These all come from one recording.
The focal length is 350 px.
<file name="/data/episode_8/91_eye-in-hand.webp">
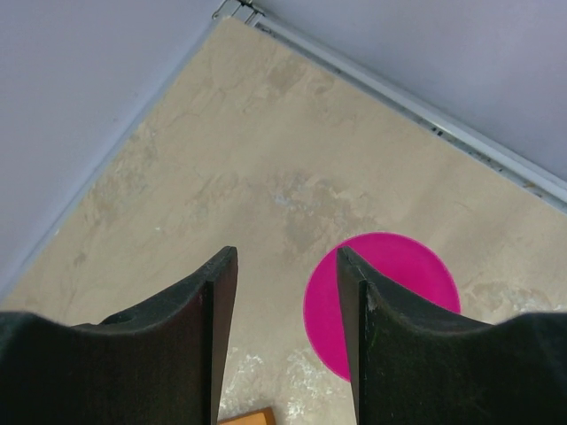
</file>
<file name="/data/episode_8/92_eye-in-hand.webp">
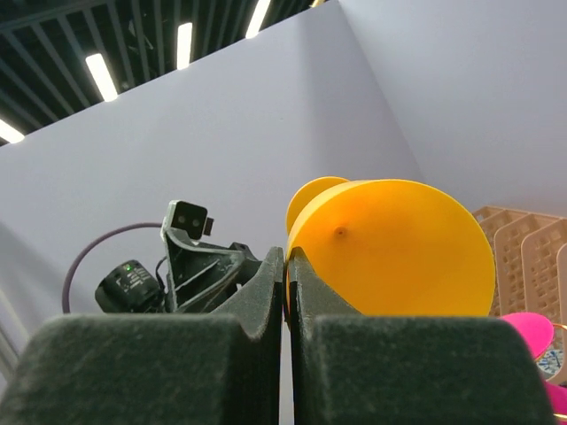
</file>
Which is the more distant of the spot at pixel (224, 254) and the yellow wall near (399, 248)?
spot at pixel (224, 254)
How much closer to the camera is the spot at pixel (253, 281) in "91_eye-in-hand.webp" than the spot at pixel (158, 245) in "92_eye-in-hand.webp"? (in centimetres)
43.4
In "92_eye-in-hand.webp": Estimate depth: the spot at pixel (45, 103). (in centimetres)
262.8
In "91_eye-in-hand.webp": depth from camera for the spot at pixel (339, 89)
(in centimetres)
40.6
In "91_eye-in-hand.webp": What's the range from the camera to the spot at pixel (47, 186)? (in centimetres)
49.5
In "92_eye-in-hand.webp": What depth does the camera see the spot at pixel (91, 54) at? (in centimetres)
246.5
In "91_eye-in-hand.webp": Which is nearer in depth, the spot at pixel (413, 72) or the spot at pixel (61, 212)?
spot at pixel (413, 72)
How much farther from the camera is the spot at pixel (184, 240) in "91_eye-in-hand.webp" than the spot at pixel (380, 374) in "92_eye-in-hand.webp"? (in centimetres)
40.2
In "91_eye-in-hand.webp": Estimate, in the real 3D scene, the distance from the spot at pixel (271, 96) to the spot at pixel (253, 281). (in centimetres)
22.9
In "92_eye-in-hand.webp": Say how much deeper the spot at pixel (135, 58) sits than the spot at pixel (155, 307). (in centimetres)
241.7
